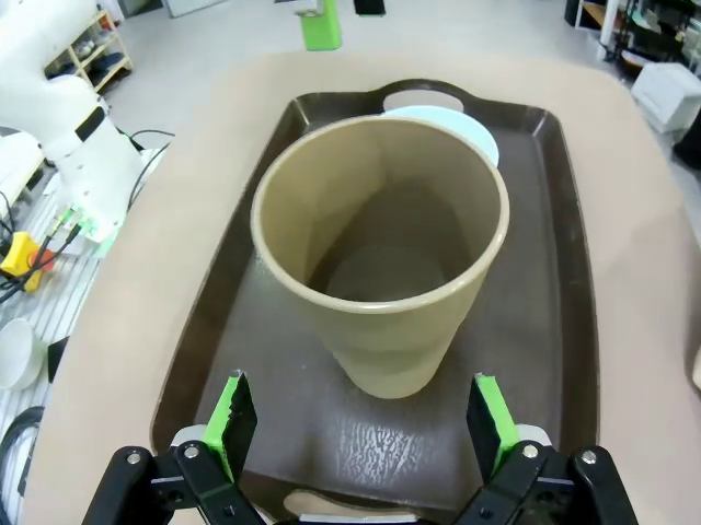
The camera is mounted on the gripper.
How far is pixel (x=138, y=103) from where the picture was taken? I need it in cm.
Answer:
Maybe 222.7 cm.
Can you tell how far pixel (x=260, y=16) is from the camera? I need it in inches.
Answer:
Depth: 106.5 in.
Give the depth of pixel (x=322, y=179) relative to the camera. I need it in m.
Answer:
I'd estimate 0.168 m.
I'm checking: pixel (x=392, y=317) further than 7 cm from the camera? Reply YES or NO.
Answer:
YES
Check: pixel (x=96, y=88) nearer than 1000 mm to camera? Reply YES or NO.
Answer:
NO
